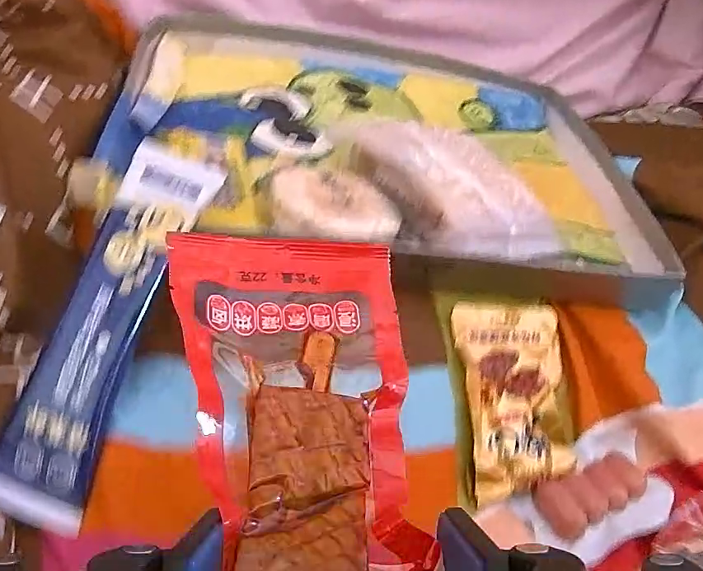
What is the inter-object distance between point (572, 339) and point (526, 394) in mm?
60

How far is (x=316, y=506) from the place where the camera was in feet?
0.464

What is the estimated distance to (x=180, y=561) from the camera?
9.6 centimetres

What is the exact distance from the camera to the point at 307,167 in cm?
35.1

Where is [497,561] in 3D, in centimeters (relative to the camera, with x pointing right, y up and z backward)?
(2.6, -4.8, -9.9)

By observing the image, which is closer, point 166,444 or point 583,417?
point 166,444

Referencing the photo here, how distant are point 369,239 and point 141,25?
273mm

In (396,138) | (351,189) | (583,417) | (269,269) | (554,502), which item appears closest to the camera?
(269,269)

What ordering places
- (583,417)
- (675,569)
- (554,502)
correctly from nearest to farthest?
(675,569), (554,502), (583,417)

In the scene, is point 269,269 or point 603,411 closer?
point 269,269

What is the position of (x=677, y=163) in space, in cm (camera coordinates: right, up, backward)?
(25.2, 10.2, -42.8)

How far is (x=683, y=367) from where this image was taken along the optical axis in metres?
0.353

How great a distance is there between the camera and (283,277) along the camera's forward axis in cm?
19.1

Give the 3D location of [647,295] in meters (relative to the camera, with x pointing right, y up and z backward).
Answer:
(0.189, -0.001, -0.364)

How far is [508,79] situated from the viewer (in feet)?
1.702

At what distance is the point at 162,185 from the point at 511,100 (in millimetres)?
360

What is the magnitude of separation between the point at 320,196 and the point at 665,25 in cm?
50.5

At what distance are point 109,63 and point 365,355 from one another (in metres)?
0.277

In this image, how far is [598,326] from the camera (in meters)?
0.352

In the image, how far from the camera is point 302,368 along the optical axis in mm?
176

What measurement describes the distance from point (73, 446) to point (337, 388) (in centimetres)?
11.6

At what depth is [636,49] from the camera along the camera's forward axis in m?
0.568
